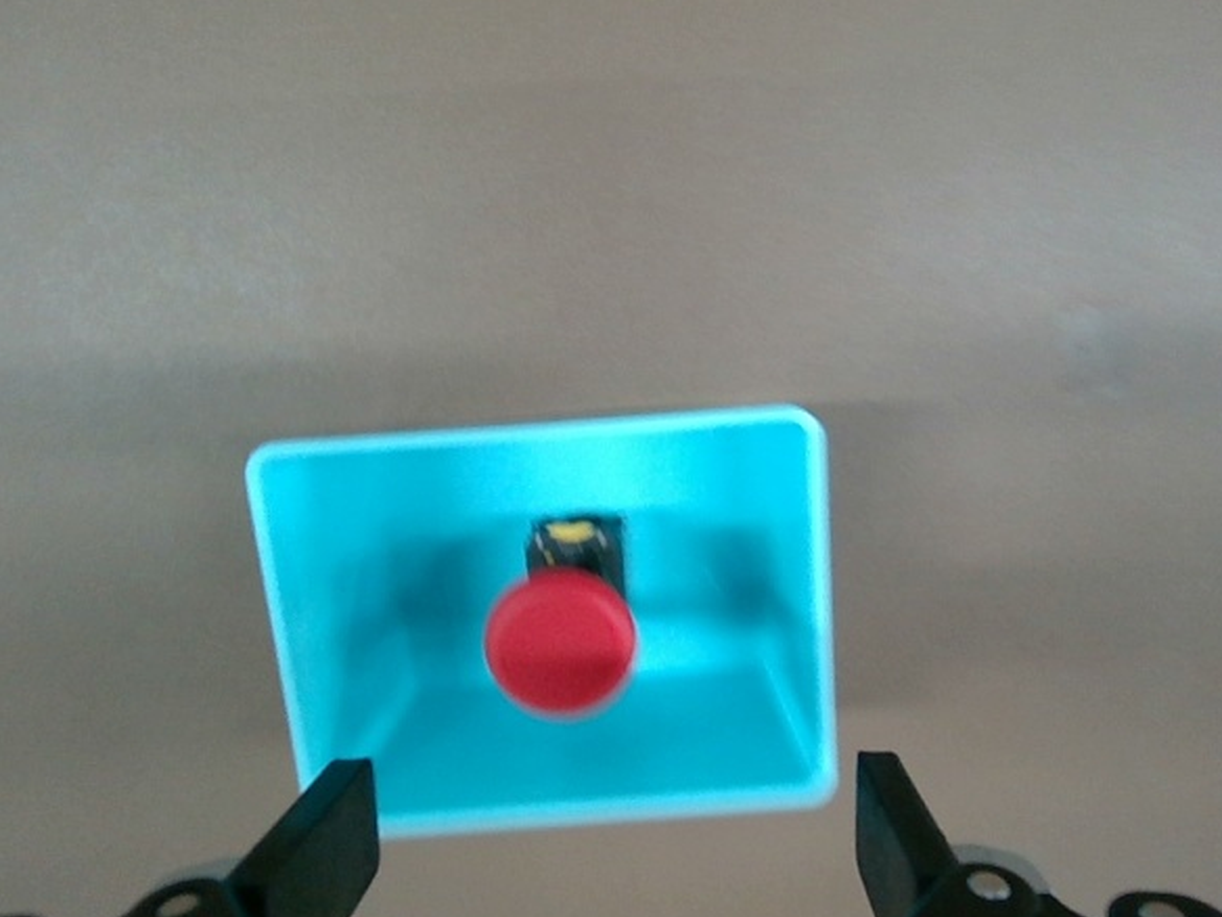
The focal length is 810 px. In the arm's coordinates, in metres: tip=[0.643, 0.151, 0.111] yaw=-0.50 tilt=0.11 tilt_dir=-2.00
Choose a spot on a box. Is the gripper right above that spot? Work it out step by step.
Box: pixel (279, 585)
Going straight down, the gripper lands at: (630, 678)
Offset right in the image ≈ -0.090 m
Offset up in the image ≈ 0.025 m
Image right, in the arm's axes = (cos(yaw), sin(yaw)) = (cos(-0.50), sin(-0.50)) = (0.878, -0.479)
Image up, in the arm's axes = (-sin(yaw), cos(yaw)) = (0.479, 0.878)
Move = offset right × image right + offset up × image up = -0.090 × (0.878, -0.479) + 0.025 × (0.479, 0.878) = (-0.067, 0.065) m
New position = tip + move = (0.643, 0.151) + (-0.067, 0.065) = (0.576, 0.216) m
Length of the move = √((-0.067)² + 0.065²) = 0.093 m
Lined up (within 0.02 m)? 0.093 ≥ 0.02, so no
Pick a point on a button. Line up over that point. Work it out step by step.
Button: pixel (559, 647)
Going straight down, the gripper lands at: (630, 678)
Offset right in the image ≈ -0.018 m
Offset up in the image ≈ 0.010 m
Image right, in the arm's axes = (cos(yaw), sin(yaw)) = (cos(-0.50), sin(-0.50)) = (0.878, -0.479)
Image up, in the arm's axes = (-sin(yaw), cos(yaw)) = (0.479, 0.878)
Move = offset right × image right + offset up × image up = -0.018 × (0.878, -0.479) + 0.010 × (0.479, 0.878) = (-0.011, 0.017) m
New position = tip + move = (0.643, 0.151) + (-0.011, 0.017) = (0.632, 0.168) m
Length of the move = √((-0.011)² + 0.017²) = 0.02025 m
Lined up already (within 0.02 m)? 0.02025 ≥ 0.02, so no
